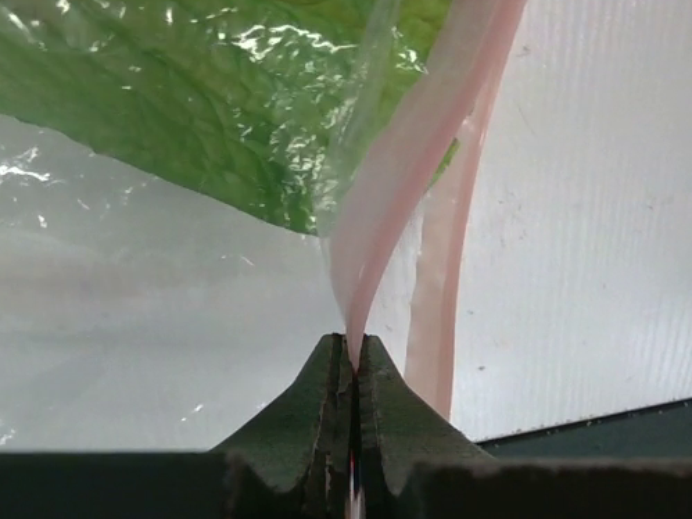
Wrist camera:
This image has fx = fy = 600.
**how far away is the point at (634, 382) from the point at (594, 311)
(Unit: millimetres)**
A straight line from the point at (594, 311) to the point at (634, 382) would be 48 mm long.

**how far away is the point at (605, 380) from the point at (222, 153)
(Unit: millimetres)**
A straight line from the point at (222, 153) to the point at (605, 380) would be 195 mm long.

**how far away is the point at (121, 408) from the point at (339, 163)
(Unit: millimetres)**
A straight line from the point at (339, 163) to the point at (121, 408) would be 134 mm long.

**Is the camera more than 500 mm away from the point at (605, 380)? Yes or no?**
No

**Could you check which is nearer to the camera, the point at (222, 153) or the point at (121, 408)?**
Comparing how far the point at (222, 153) and the point at (121, 408) are from the camera, the nearer is the point at (222, 153).

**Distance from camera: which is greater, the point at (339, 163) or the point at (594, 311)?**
In terms of distance to the camera, between the point at (339, 163) and the point at (594, 311) the larger belongs to the point at (594, 311).

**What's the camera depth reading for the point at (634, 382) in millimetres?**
The estimated depth of the point at (634, 382) from the camera is 272 mm.

